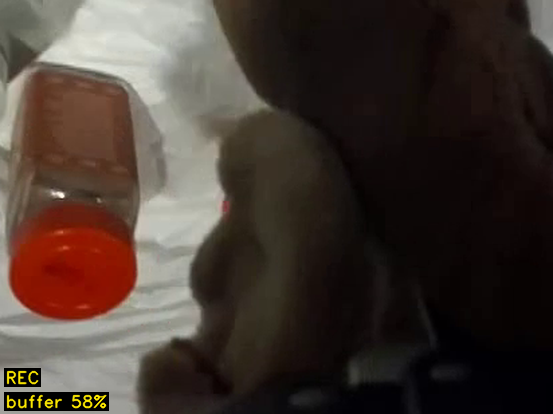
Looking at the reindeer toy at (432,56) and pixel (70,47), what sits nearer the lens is the reindeer toy at (432,56).
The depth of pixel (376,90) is 0.153 m.
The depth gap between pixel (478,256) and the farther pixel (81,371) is 0.284 m.
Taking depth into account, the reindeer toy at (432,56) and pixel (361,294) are 0.038 m apart.
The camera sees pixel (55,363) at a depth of 0.420 m.
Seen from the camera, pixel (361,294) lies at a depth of 0.152 m.
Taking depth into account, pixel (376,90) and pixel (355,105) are 0.004 m apart.
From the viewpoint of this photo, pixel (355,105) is 0.156 m away.
